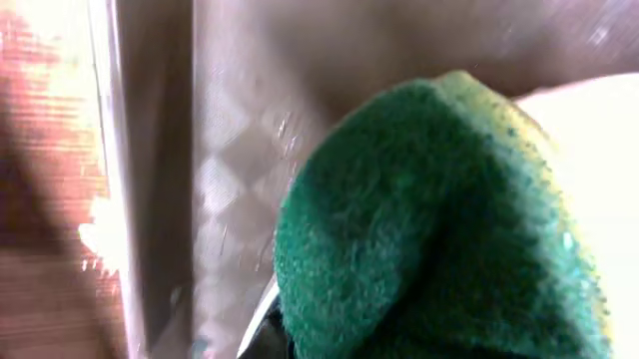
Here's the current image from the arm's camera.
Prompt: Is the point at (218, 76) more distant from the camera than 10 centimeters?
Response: no

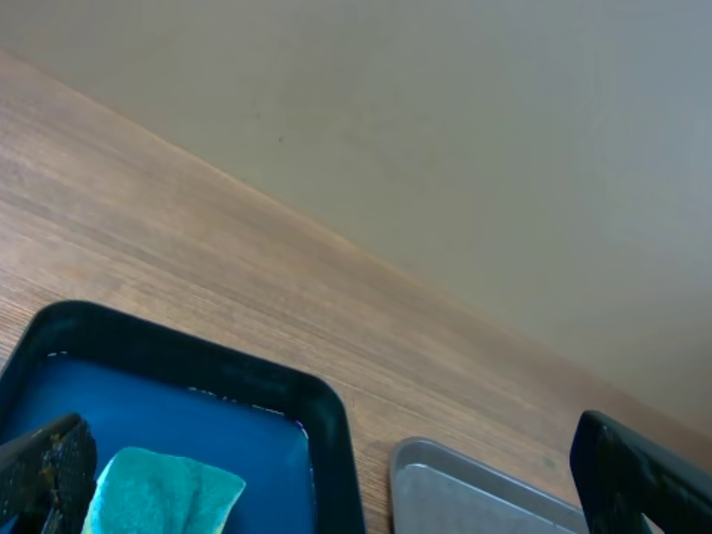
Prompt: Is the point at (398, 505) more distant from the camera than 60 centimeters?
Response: no

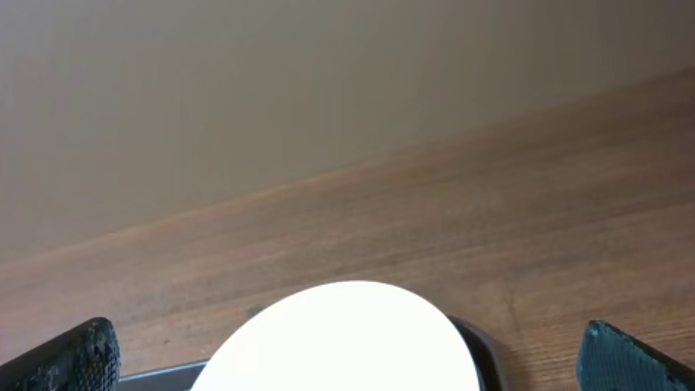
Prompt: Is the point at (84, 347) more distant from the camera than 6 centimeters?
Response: yes

